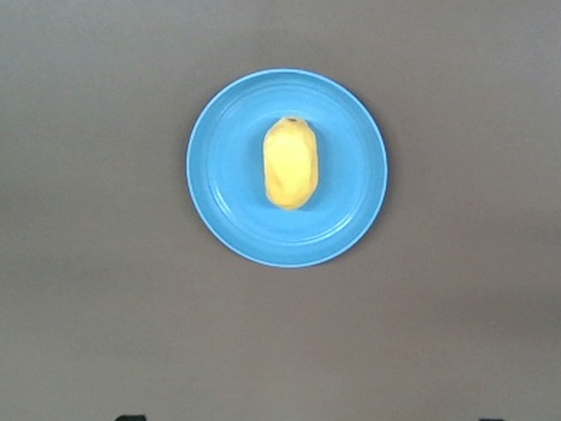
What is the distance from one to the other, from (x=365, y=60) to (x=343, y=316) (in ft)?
0.889

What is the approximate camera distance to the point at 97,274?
637 mm

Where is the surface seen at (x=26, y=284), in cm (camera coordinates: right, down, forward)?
(-27.6, 8.2, 65.2)

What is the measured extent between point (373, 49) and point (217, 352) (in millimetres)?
368

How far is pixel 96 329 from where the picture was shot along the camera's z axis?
25.75 inches

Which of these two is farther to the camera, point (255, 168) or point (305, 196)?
point (255, 168)

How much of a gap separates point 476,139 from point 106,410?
0.521 metres

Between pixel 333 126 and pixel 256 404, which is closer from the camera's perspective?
pixel 333 126

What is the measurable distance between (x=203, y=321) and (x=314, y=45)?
319 mm

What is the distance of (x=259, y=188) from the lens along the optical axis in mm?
582

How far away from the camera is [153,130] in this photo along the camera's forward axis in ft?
1.939

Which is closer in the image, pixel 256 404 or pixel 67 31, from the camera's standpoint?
pixel 67 31

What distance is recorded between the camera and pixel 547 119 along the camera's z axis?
1.746 feet

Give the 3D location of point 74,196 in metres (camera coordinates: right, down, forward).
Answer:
(-0.213, -0.014, 0.619)

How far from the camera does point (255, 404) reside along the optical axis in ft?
2.136

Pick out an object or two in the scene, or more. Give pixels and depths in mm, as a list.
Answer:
- potato (292, 159): 520 mm
- plate (223, 203): 586 mm

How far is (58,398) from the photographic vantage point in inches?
26.91

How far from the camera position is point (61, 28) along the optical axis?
0.580m
